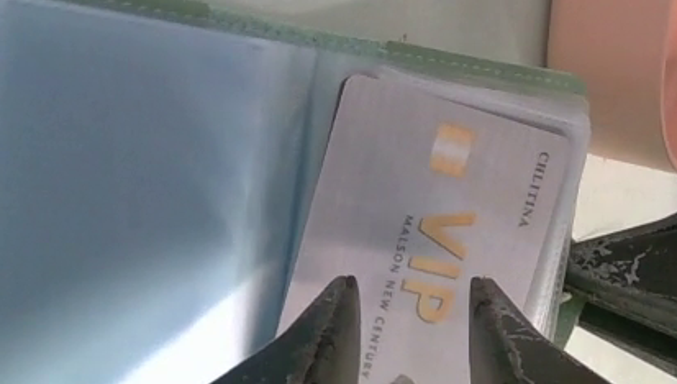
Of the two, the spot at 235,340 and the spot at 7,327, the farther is the spot at 235,340.
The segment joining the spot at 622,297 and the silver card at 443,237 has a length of fifty-three millimetres.
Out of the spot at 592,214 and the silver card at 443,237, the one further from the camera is the spot at 592,214.
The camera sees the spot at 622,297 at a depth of one hundred seventy-one millimetres.
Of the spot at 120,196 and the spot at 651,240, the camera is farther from the spot at 651,240.
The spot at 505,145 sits one hundred fifty-five millimetres from the camera.
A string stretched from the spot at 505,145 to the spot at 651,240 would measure fifty-six millimetres.
